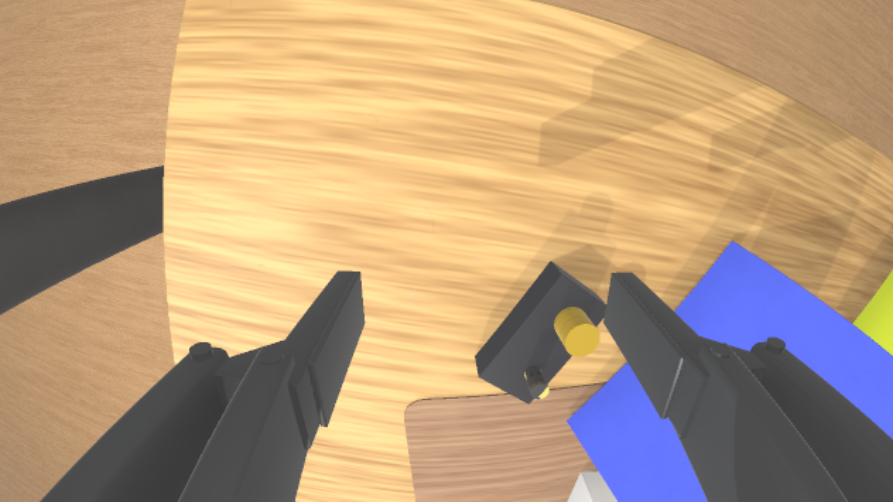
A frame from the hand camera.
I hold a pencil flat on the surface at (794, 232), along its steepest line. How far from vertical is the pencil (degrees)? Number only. 90
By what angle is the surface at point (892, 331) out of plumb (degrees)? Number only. 0
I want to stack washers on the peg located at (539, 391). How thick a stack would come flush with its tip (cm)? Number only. 1.6
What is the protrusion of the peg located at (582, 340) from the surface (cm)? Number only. 1.8
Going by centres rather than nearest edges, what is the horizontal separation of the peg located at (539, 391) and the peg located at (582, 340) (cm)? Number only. 3.1
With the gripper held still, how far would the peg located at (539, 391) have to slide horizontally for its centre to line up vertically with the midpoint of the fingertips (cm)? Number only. 7.3
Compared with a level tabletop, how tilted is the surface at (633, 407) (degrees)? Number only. 72
